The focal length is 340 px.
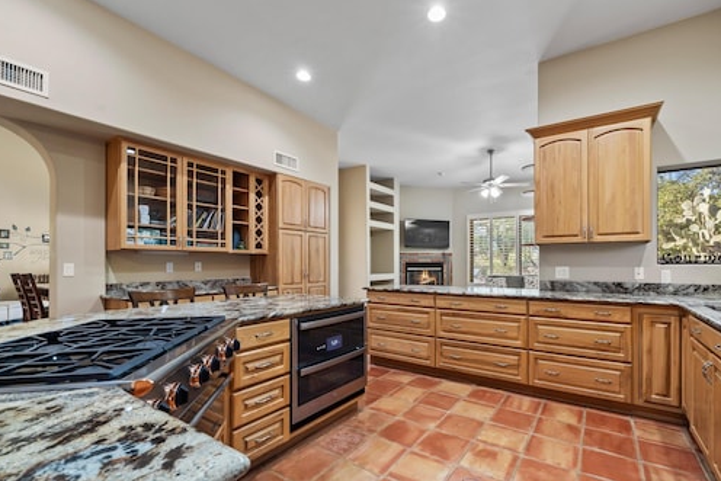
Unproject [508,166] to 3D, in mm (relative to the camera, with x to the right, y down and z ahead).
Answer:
(2904, -1422, 6342)

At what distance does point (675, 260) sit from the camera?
101 inches

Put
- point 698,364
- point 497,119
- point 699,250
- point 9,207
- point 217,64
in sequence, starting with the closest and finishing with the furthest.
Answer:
point 698,364 < point 699,250 < point 217,64 < point 497,119 < point 9,207

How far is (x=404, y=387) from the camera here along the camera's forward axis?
9.83 feet

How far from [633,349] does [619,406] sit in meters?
0.46

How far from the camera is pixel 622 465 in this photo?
5.52ft

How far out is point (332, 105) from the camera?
4339 millimetres

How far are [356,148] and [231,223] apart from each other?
2627 millimetres

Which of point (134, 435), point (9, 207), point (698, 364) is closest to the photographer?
point (134, 435)

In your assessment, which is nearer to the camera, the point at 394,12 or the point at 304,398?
the point at 304,398

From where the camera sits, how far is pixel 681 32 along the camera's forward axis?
8.41ft

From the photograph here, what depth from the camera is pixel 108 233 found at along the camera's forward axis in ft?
11.3

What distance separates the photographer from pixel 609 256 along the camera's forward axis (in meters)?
2.80

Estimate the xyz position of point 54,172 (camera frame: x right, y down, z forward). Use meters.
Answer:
(-2.55, -0.56, 3.25)

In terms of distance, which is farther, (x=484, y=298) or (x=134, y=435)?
(x=484, y=298)

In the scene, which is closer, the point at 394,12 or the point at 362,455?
the point at 362,455

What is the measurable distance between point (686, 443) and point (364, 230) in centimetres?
517

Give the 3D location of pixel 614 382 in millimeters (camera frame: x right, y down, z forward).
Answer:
(1903, 1066, 2262)

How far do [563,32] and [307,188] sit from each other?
10.7ft

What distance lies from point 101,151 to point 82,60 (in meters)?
0.84

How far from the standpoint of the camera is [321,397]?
2190mm

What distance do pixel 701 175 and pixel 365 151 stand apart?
447 centimetres

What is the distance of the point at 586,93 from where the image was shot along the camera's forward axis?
2.98 meters
